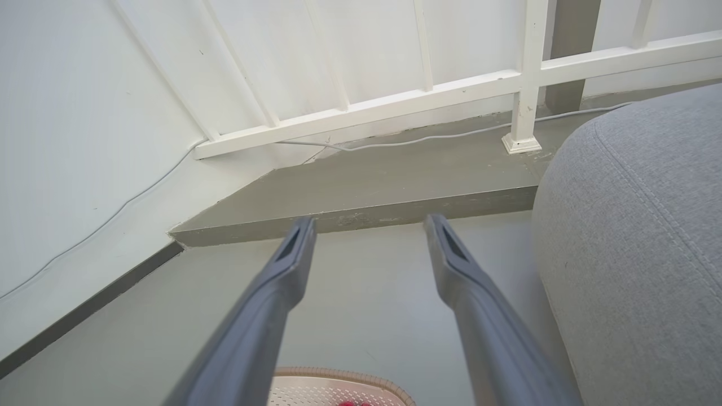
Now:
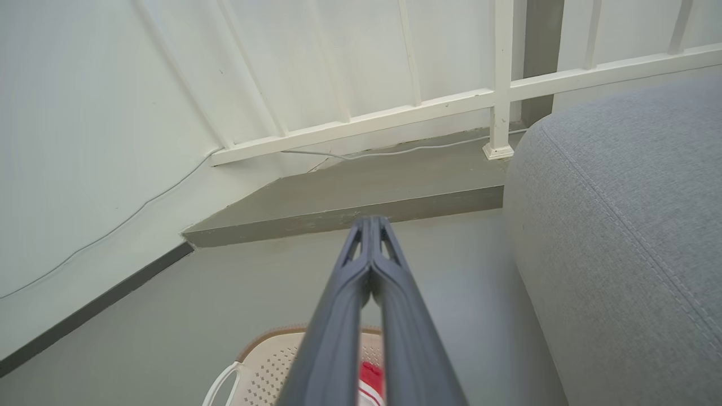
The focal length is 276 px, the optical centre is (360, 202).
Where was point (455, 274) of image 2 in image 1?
hidden
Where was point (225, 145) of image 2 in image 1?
[210, 137]
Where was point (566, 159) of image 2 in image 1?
[640, 190]
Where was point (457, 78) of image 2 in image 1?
[473, 55]
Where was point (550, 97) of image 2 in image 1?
[582, 78]
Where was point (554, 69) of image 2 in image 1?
[590, 46]
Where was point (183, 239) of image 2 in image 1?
[171, 238]
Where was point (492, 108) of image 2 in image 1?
[517, 94]
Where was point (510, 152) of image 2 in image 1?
[534, 145]
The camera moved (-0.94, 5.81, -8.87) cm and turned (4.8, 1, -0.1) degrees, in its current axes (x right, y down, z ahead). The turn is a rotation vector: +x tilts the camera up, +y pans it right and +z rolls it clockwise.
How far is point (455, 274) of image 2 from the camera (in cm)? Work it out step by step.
Same point in image 1: hidden, so can't triangulate
Depth by eye ≈ 58.9 cm
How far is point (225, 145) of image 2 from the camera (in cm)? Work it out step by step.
Same point in image 1: (210, 137)
Lens distortion: small
With the camera's turn undone = (210, 137) rotated by (-4.8, -1, 0.1) degrees = (206, 160)
Parallax in x = 206 − 225 = -19 px
Pixels from centre = 206 − 360 = -154 px
Depth = (focal length × move right − pixels from centre × move ahead) / parallax = (276 × (-0.94) − (-154) × (-8.87)) / (-19) = (-259.44 − 1365.98) / (-19) = -1625.42 / (-19) = 85.5 cm
